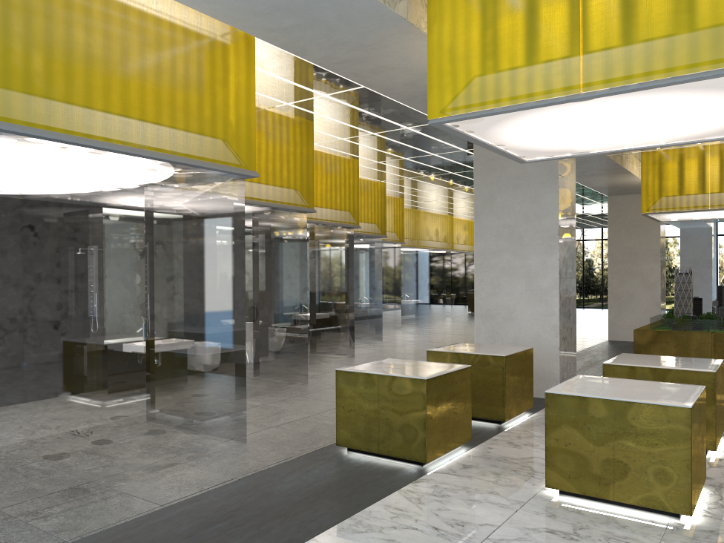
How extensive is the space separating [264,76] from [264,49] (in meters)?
1.33

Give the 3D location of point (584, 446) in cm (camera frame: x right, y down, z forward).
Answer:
(226, 184, 735)

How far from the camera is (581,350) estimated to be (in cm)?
2254

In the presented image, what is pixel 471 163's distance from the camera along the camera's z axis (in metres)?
21.0

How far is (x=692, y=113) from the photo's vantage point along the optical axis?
7.82 metres

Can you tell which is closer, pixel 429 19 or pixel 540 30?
pixel 540 30

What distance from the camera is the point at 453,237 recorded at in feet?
130

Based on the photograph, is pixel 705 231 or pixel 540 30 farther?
pixel 705 231

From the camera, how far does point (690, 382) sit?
9.67 metres

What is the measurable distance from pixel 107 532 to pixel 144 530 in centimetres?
35

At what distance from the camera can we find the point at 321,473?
7813 millimetres

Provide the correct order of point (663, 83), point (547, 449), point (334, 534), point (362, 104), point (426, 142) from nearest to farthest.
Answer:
point (334, 534), point (663, 83), point (547, 449), point (362, 104), point (426, 142)

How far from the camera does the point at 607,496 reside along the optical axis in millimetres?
7244

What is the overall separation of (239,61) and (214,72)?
2.02 ft

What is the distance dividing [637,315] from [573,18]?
68.8ft

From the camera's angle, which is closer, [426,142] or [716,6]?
[716,6]

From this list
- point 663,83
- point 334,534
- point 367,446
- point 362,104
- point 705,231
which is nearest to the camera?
point 334,534

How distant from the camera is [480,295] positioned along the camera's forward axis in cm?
1419

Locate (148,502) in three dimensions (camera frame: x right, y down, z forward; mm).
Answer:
(-2244, 2470, 6397)

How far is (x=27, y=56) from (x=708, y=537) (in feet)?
26.0

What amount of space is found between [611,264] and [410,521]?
856 inches

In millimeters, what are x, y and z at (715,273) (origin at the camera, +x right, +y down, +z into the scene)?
(22202, 164, 47470)

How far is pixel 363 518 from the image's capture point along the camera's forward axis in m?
6.45
